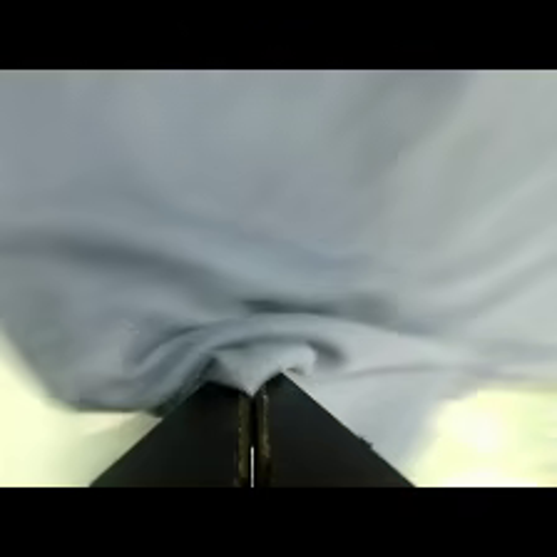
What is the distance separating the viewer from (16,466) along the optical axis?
0.566 ft
